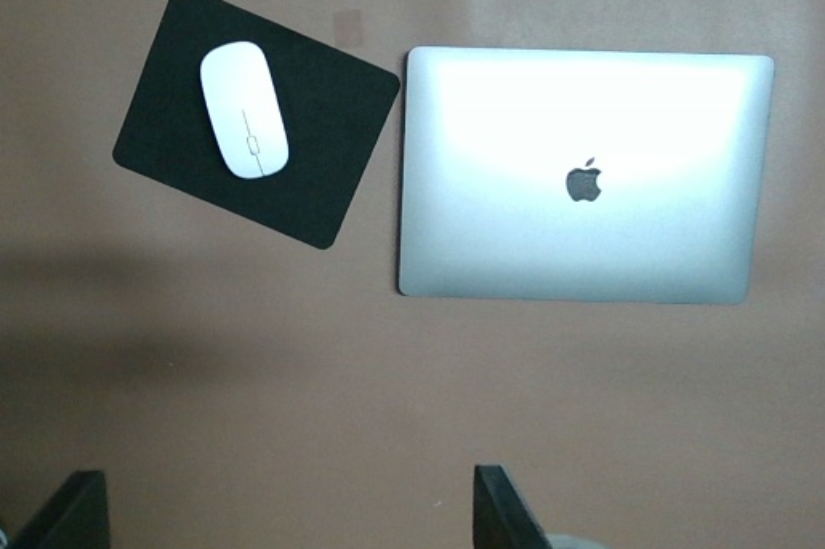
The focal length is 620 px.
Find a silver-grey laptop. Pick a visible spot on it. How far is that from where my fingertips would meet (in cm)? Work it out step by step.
Where the fingertips would meet: at (294, 481), depth: about 16.4 cm
Silver-grey laptop: at (572, 175), depth: about 52.2 cm
Forward = object depth - fingertip depth = 52.2 - 16.4 = 35.8 cm
Right of the fingertips: about 21.2 cm
Down from the fingertips: about -12.3 cm
Straight-line distance = sqrt(forward^2 + right^2 + down^2) = sqrt(35.8^2 + 21.2^2 + (-12.3)^2) = 43.4 cm
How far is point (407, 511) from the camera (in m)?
0.58
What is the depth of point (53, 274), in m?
0.55
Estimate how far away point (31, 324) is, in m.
0.56
